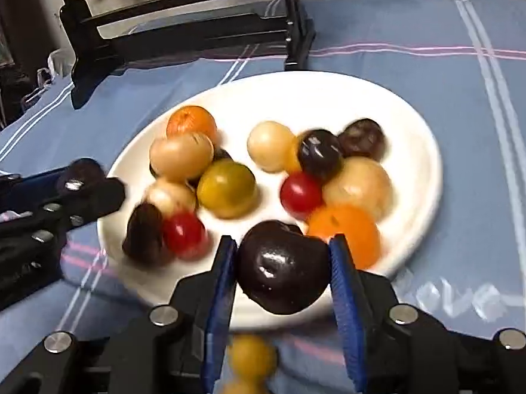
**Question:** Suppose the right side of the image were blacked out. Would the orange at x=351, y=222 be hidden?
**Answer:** Yes

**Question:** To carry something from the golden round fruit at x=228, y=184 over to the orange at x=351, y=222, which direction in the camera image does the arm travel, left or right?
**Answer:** Right

